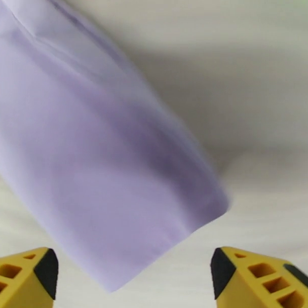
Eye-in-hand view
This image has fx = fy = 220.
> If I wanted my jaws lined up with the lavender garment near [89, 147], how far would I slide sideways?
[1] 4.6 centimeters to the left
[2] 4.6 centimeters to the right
[1] 4.6 centimeters to the left
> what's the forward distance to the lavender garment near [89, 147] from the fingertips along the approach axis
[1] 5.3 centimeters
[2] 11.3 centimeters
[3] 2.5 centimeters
[2] 11.3 centimeters
